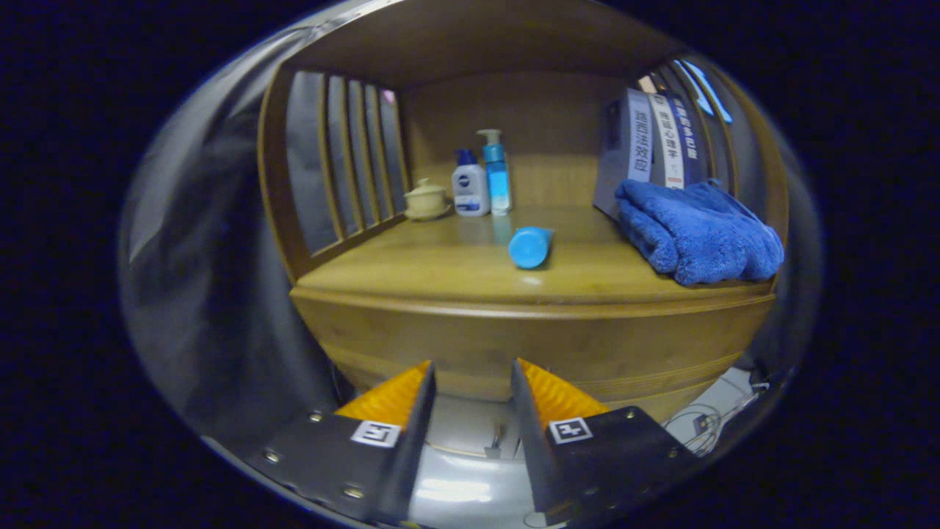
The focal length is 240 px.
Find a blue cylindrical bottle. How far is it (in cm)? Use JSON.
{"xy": [529, 247], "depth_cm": 18.5}
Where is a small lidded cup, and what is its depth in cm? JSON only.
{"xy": [427, 200], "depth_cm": 39.6}
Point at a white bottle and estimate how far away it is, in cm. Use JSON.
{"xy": [470, 189], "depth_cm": 38.2}
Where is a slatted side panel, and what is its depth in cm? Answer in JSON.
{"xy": [344, 157], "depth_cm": 28.7}
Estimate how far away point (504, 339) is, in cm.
16.6
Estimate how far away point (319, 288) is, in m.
0.212
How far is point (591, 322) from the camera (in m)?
0.143
